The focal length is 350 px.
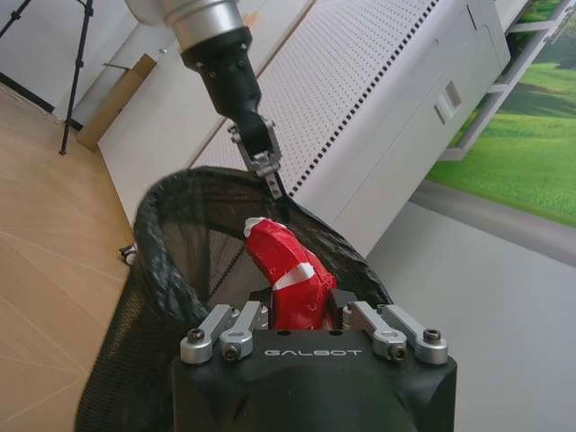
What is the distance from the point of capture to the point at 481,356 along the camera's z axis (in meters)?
0.783

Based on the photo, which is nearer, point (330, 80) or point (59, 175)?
point (330, 80)

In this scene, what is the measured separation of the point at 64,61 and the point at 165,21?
308.1 centimetres

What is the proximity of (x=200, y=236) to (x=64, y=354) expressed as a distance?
1.354 feet

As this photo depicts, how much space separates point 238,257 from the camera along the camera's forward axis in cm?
39.9

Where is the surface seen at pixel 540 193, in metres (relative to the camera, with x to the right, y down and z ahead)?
(0.642, -0.065, 0.869)

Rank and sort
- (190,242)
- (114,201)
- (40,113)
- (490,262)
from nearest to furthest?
(190,242) → (490,262) → (114,201) → (40,113)

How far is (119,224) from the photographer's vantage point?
1.362m

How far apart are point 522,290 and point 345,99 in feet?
1.931

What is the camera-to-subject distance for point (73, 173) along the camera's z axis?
63.53 inches

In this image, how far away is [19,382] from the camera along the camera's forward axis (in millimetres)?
485

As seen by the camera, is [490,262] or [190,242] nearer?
[190,242]

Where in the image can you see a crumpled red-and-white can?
(285, 281)

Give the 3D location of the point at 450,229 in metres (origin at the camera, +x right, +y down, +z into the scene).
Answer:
(0.467, 0.028, 0.980)

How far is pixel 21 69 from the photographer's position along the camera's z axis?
2632 mm

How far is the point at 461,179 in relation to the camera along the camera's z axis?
3.379ft

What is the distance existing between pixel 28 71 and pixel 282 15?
244.1 cm

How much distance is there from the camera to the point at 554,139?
2.980 feet
